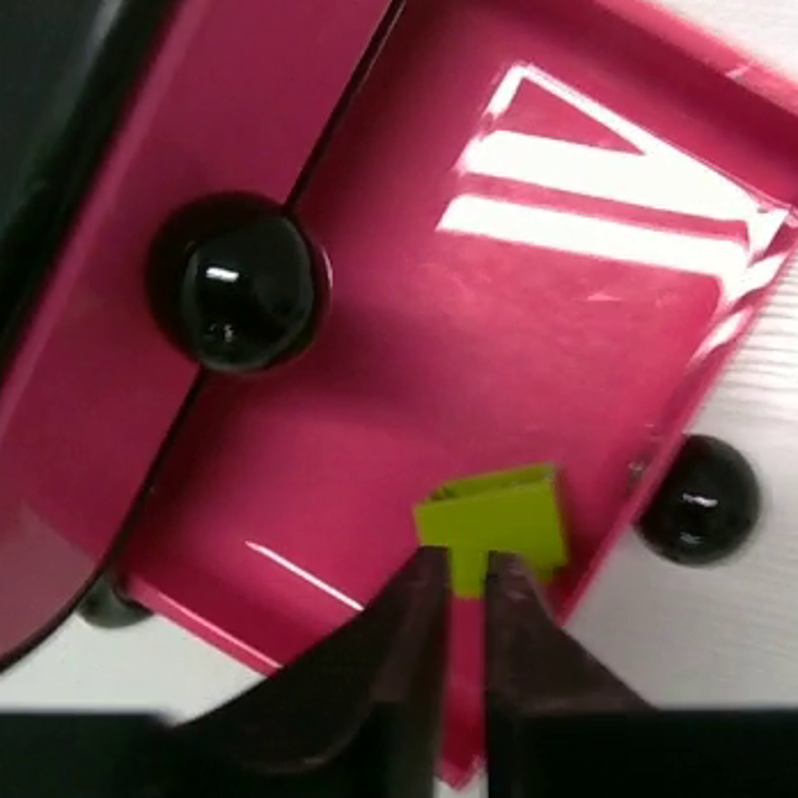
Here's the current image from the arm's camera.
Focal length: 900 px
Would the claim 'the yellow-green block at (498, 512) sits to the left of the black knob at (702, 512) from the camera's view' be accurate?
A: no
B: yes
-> B
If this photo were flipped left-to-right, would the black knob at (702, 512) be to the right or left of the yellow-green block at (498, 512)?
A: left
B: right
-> A
